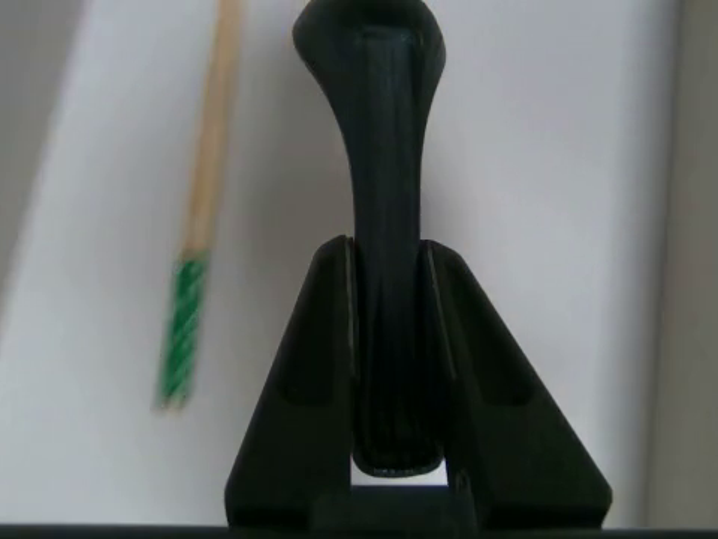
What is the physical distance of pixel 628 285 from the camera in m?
0.250

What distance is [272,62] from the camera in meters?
0.242

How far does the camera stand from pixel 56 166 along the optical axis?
24.2 cm

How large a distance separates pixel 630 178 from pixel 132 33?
0.856 ft

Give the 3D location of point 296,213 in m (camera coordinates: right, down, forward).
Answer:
(-0.032, -0.028, 0.247)

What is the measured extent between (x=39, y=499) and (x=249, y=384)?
0.115 metres

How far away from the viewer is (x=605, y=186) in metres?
0.251

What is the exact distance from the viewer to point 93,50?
0.242m

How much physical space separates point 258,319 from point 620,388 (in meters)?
0.184

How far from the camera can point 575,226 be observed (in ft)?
0.829

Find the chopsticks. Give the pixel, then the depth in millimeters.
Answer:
[199, 225], 243 millimeters

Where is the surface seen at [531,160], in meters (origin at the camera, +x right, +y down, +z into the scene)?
(0.088, -0.055, 0.251)

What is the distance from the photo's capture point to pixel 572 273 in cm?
25.2

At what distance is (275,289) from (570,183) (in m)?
0.159

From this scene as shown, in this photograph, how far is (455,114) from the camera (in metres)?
0.248

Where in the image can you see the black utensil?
(379, 105)
